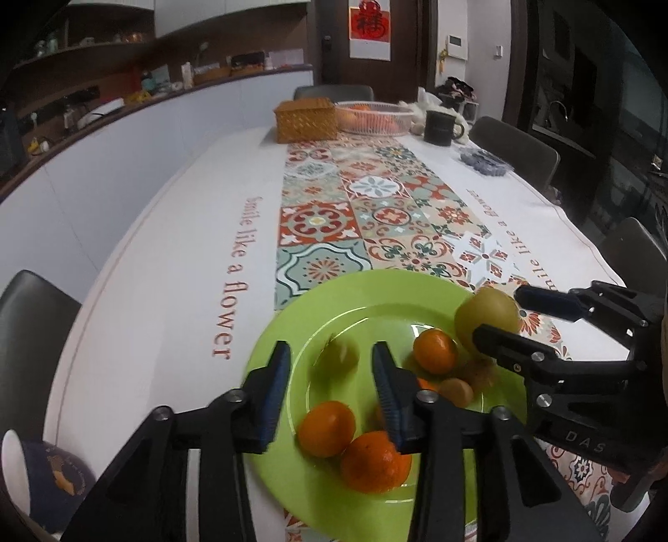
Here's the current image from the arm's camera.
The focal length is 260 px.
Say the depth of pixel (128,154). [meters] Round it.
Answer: 0.78 m
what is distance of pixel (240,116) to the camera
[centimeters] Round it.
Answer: 134 cm
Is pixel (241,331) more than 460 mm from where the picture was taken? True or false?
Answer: false
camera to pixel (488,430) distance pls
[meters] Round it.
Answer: 0.06 m
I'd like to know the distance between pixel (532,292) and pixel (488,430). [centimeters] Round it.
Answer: 12 cm
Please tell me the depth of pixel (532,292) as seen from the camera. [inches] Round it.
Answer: 5 in
